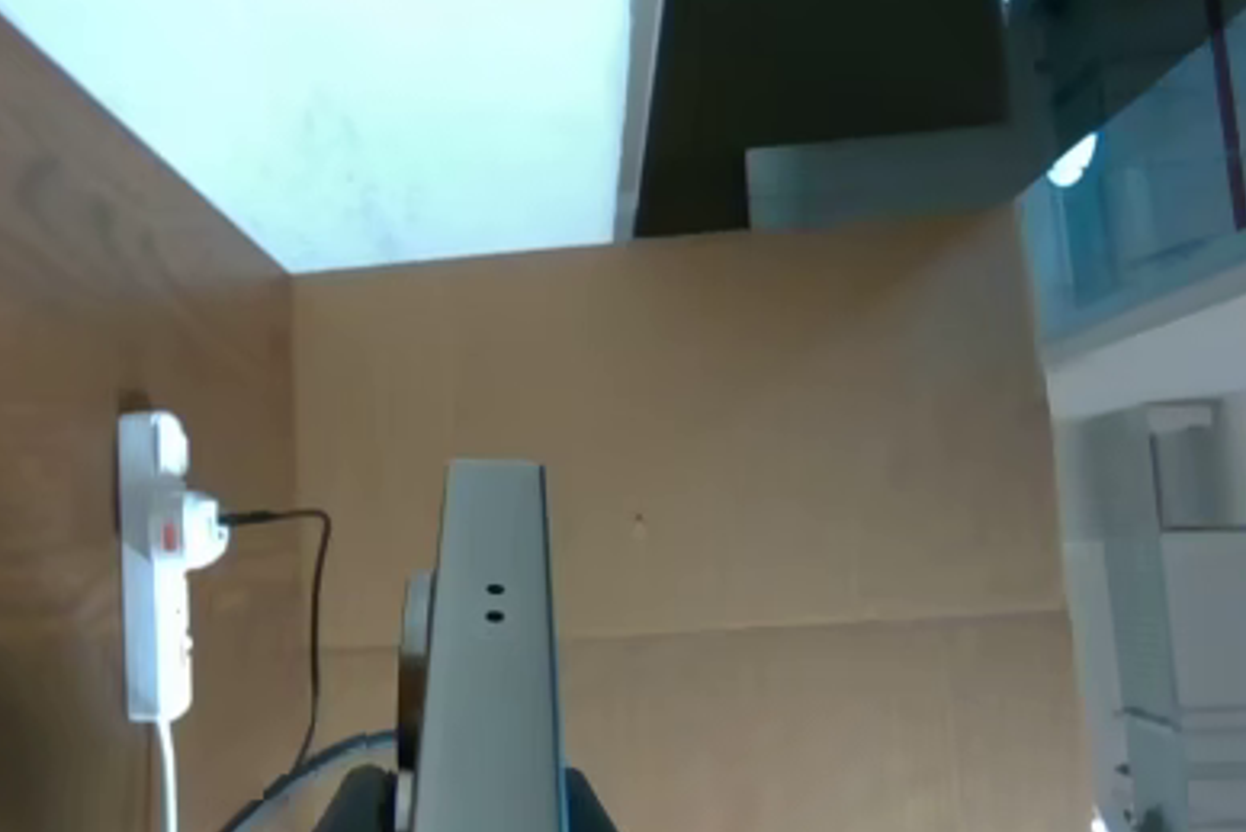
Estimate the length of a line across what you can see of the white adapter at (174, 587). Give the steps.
Real size ≈ 21.0 cm
Edge pixels: (169, 414), (179, 713)
Size in pixels = √((179 − 169)² + (713 − 414)²) = 299 px
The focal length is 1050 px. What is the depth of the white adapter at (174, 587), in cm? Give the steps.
Depth = focal length × real size / size in pixels = 1050 × 21.0 / 299 = 73.7 cm
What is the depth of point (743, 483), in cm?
106.2
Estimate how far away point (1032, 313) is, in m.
1.038
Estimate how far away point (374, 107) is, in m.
0.760
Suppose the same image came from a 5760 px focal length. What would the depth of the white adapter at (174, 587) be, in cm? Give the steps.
Depth = focal length × real size / size in pixels = 5760 × 21.0 / 299 = 404.5 cm
